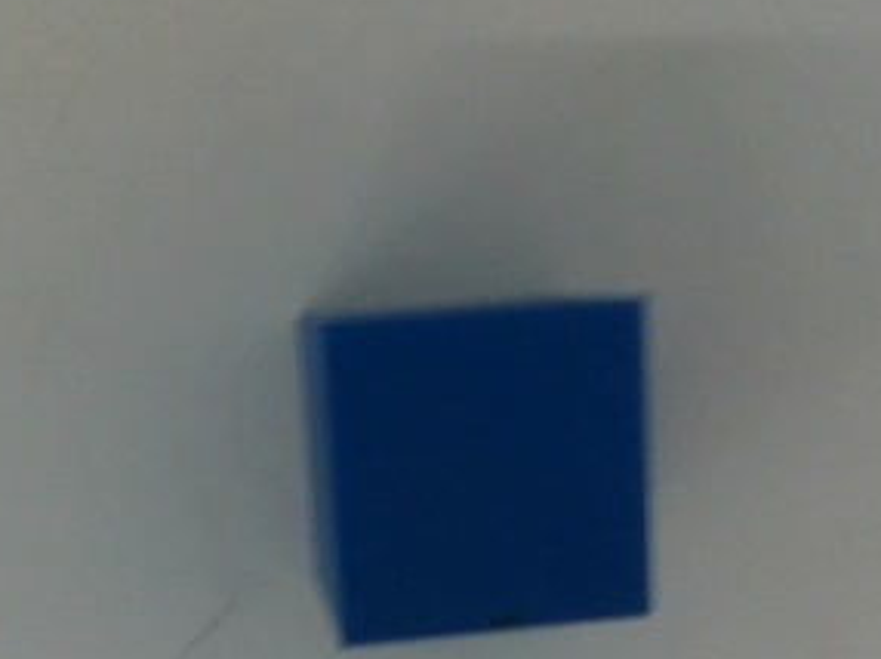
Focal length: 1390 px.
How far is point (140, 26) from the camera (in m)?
0.25
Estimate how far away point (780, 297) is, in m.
0.28
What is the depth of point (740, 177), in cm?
27.1
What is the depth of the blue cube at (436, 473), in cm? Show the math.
Physical size ≈ 5.3 cm
Edge pixels: (317, 481), (645, 460)
Size in pixels = √((645 - 317)² + (481 - 460)²) = 329 px
Distance from the camera = focal length × physical size / size in pixels = 1390 × 5.3 / 329 = 22.4 cm
